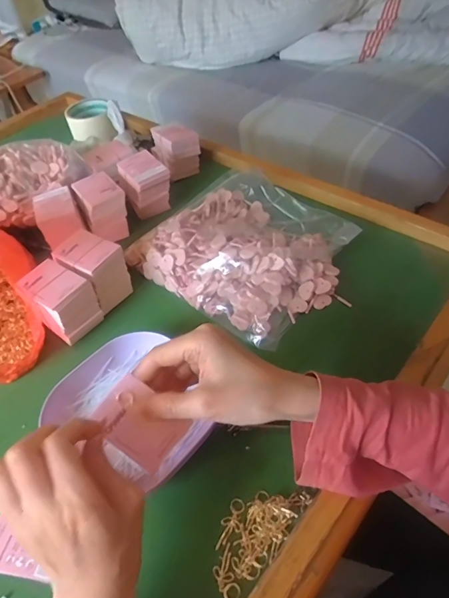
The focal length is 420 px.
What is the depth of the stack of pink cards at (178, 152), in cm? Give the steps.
Endpoints: (174, 123), (174, 181)
Actual size ≈ 9.0 cm
Size in pixels = 181 − 123 = 58 px
Distance from the camera = focal length × actual size / size in pixels = 420 × 9.0 / 58 = 65.2 cm
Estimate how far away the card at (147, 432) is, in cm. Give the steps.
Endpoints: (106, 397), (171, 450)
Actual size ≈ 6.1 cm
Size in pixels = √((171 − 106)² + (450 − 397)²) = 84 px
Distance from the camera = focal length × actual size / size in pixels = 420 × 6.1 / 84 = 30.5 cm
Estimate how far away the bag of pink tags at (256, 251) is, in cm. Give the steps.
Endpoints: (182, 208), (331, 302)
Actual size ≈ 21.5 cm
Size in pixels = √((331 − 182)² + (302 − 208)²) = 176 px
Distance from the camera = focal length × actual size / size in pixels = 420 × 21.5 / 176 = 51.3 cm
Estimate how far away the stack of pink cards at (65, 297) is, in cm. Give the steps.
Endpoints: (36, 266), (88, 332)
Actual size ≈ 9.3 cm
Size in pixels = √((88 − 36)² + (332 − 266)²) = 84 px
Distance from the camera = focal length × actual size / size in pixels = 420 × 9.3 / 84 = 46.5 cm
